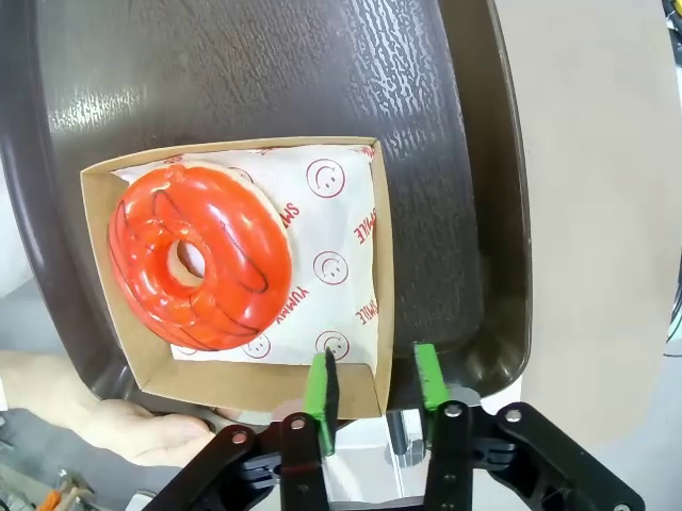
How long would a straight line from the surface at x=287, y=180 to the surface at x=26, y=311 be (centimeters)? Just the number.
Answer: 257.8
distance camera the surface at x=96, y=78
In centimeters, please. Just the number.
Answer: 18.4
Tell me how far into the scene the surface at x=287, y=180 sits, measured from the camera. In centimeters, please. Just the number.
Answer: 16.1
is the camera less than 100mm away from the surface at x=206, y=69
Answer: Nope
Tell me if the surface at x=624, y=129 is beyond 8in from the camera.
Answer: Yep
